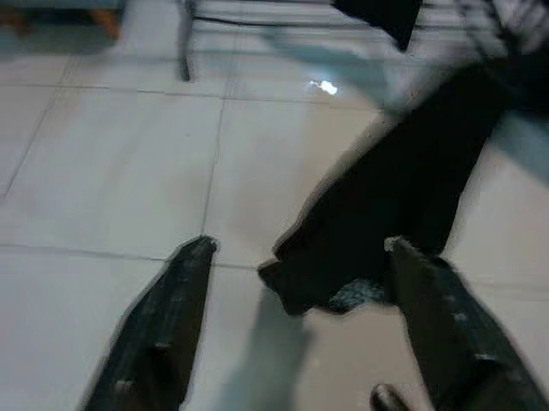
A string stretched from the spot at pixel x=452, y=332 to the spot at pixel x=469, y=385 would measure 10 mm.
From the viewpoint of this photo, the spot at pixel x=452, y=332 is 73 mm away.
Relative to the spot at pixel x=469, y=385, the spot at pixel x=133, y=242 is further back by 773 mm.
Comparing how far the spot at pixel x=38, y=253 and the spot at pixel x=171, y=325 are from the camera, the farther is the spot at pixel x=38, y=253.
